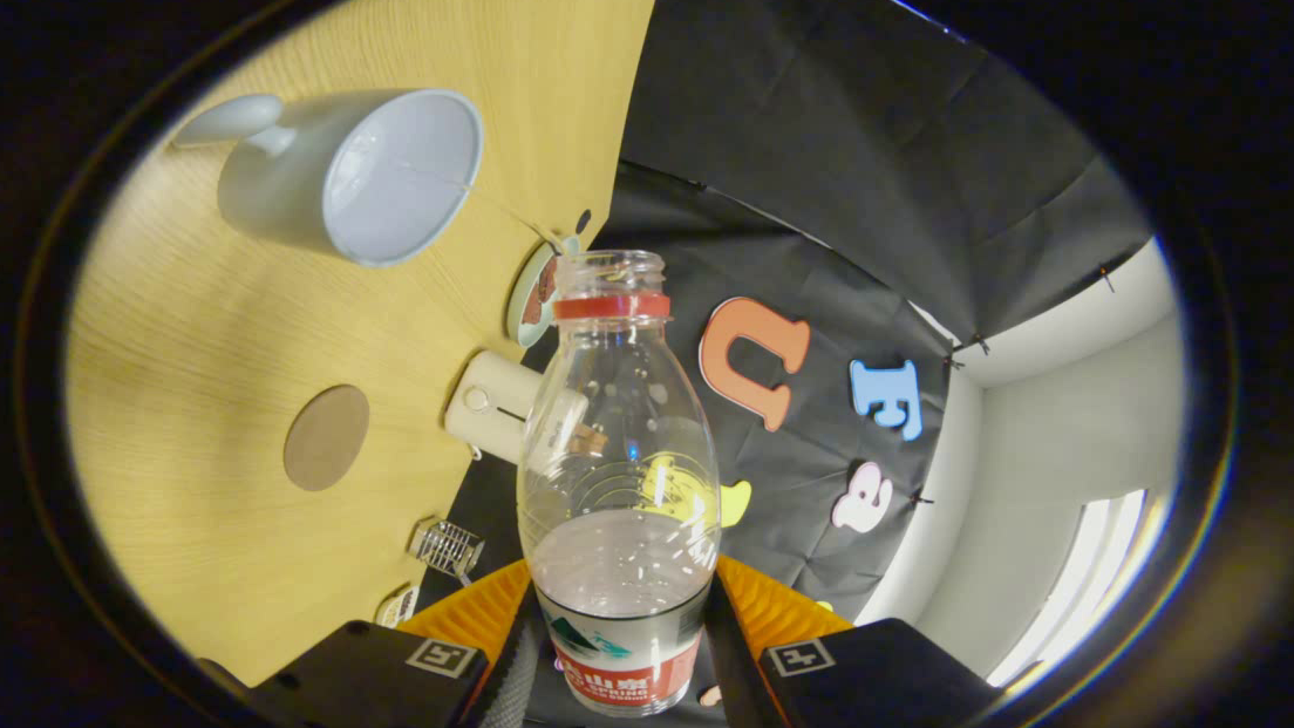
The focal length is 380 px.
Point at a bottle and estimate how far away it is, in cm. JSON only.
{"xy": [620, 517], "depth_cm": 8.8}
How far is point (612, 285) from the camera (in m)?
0.089
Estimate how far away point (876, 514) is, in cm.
104.2
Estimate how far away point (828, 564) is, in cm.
98.9
